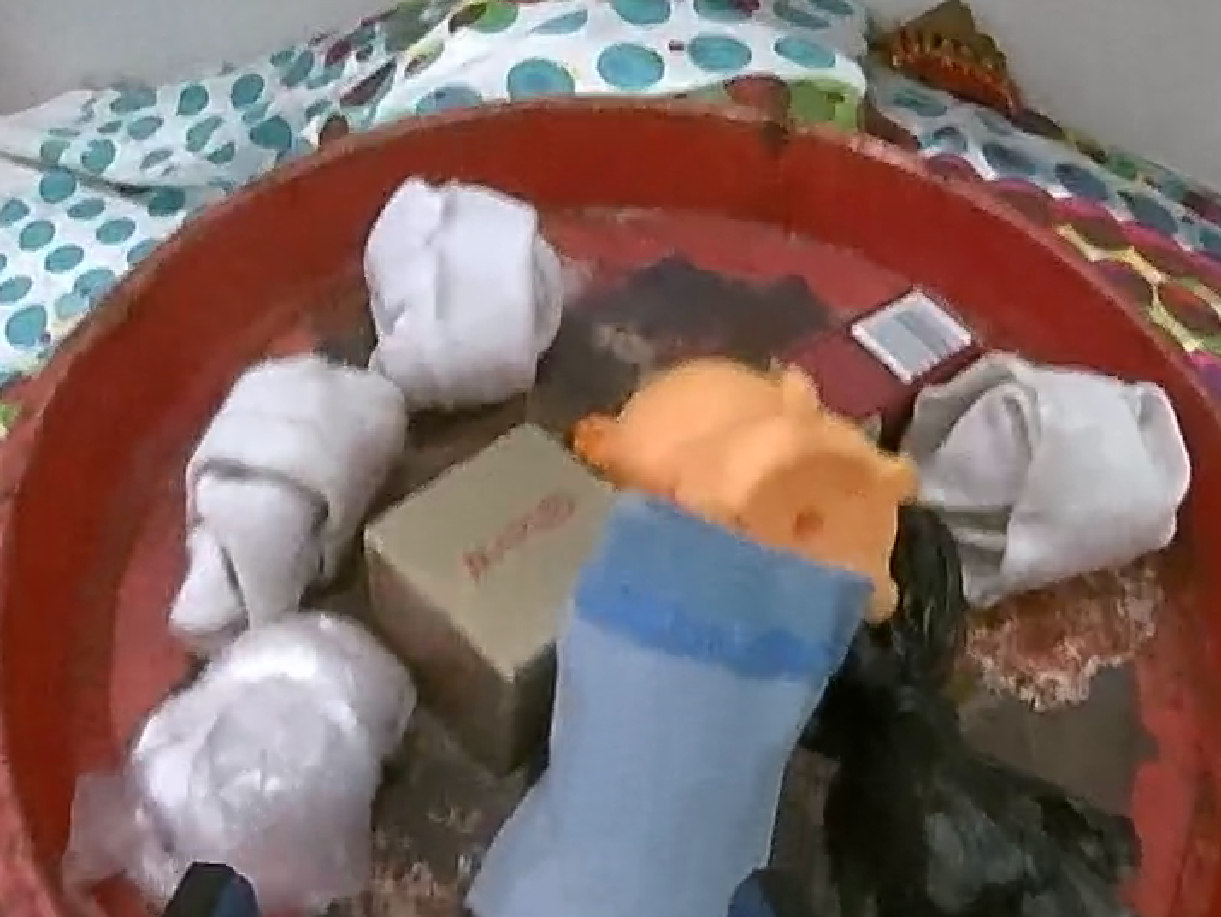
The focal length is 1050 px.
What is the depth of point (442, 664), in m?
0.208
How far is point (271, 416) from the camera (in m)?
0.212
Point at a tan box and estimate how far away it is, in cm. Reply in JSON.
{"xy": [472, 568], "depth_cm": 19.7}
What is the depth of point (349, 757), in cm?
18.6
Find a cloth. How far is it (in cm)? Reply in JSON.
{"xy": [293, 461], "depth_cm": 20.9}
